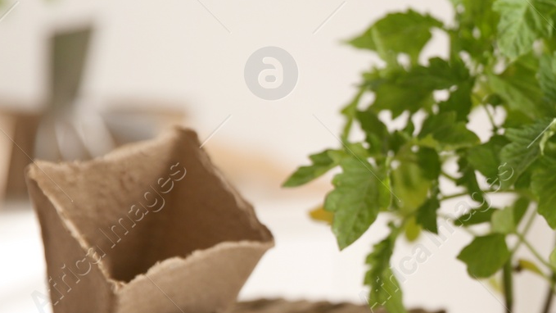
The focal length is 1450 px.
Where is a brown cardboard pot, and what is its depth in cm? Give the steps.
Location: (142, 236)
Opposite edges: (46, 242), (271, 233)
Span in the image = sqrt((271 - 46)^2 + (242 - 233)^2) = 225 px
Real span ≈ 8.9 cm
Depth = focal length * real span / span in the image = 1450 * 8.9 / 225 = 57.4 cm
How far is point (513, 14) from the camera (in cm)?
54.7
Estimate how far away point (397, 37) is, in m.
0.60
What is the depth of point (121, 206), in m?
0.58
